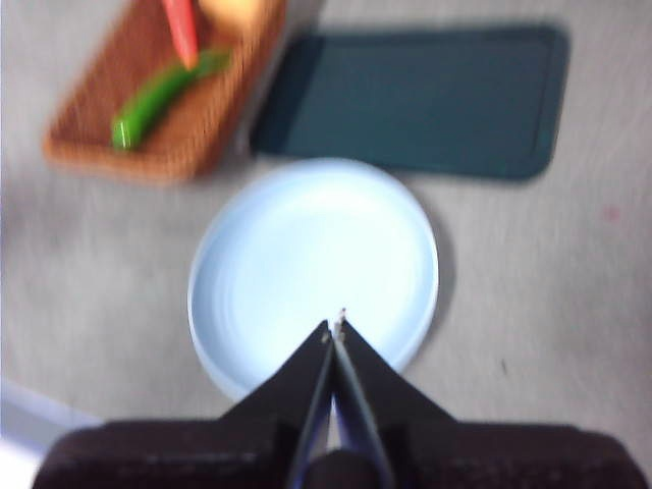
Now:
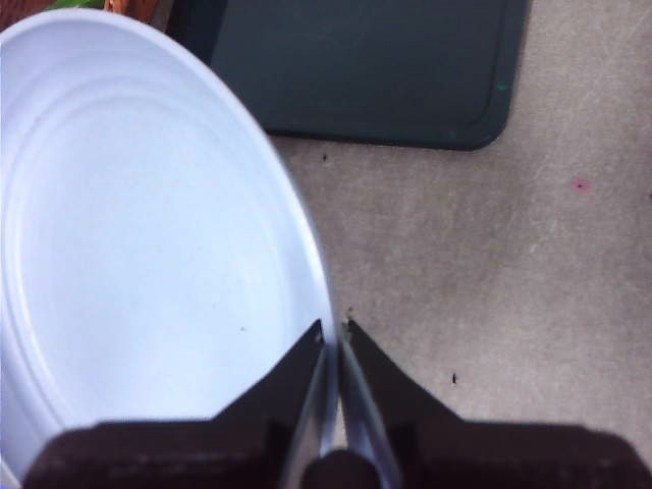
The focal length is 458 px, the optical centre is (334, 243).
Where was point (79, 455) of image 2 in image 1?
on the gripper
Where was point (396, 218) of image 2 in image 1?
[454, 233]
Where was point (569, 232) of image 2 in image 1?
[605, 250]
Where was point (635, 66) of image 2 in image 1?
out of view
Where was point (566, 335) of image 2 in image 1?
[604, 334]
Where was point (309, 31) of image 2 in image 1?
[386, 89]
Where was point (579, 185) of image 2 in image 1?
[611, 214]
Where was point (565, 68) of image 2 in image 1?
[597, 126]
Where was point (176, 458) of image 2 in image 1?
on the gripper
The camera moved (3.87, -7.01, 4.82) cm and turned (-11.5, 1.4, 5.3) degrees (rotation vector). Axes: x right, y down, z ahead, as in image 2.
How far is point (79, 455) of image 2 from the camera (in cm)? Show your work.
Same point in image 1: it moves with the camera, so can't triangulate
Estimated depth ~ 5.3 cm
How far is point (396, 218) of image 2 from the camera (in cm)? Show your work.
Same point in image 1: (454, 233)
Lens distortion: small
With the camera's turn undone = (454, 233) rotated by (11.5, -1.4, -5.3) degrees = (439, 129)
Parallax in y = 129 - 218 = -89 px
Pixels from centre = 129 - 243 = -114 px
Depth = (focal length * move down - pixels from centre * move ahead) / parallax = (458 * (-7.01) - (-114) * 4.82) / (-89) = (-3210.58 - (-549.48)) / (-89) = -2661.1 / (-89) = 29.9 cm
